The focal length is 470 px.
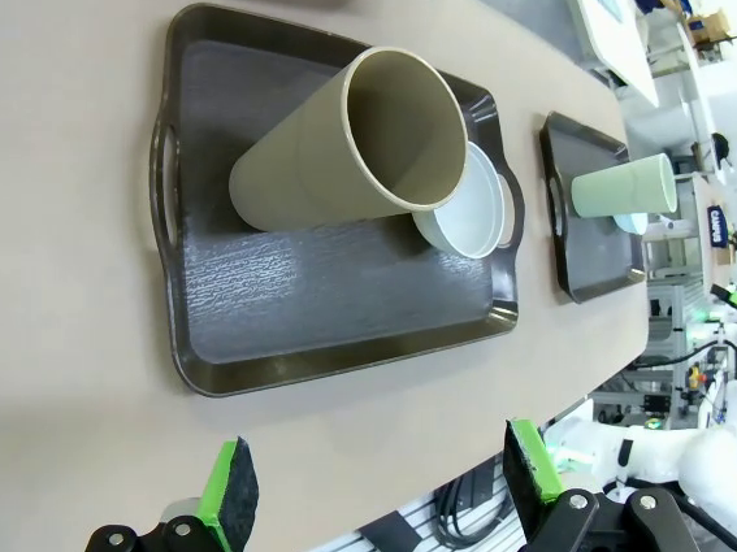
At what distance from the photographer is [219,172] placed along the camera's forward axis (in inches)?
12.91

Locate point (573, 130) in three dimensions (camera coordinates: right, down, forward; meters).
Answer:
(0.341, -0.240, 0.706)

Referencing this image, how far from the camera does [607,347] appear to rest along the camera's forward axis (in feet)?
2.54

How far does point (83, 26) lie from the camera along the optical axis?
0.26 m

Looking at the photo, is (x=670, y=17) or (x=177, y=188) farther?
(x=670, y=17)

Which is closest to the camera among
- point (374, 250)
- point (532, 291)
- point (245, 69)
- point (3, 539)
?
point (3, 539)

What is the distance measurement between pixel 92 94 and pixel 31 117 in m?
0.05

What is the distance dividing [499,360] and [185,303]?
38.1 cm

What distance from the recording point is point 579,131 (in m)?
0.72

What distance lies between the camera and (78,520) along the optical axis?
0.24 m

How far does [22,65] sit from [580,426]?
1087mm

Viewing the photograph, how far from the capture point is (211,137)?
324 millimetres

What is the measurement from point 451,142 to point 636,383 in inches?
103.54

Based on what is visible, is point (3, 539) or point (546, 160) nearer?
point (3, 539)

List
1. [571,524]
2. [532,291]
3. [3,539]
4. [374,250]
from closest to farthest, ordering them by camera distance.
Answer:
[571,524], [3,539], [374,250], [532,291]

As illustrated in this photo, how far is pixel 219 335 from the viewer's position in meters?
0.32

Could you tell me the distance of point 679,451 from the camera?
0.73 m

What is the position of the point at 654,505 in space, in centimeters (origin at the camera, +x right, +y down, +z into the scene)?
(6.3, 5.0, 8.1)

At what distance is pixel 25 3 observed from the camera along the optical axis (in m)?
0.23

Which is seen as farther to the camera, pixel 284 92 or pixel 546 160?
pixel 546 160

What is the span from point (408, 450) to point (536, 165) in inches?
16.91

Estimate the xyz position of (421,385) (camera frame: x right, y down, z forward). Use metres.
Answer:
(0.053, 0.108, 0.456)

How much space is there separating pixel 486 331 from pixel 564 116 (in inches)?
15.23
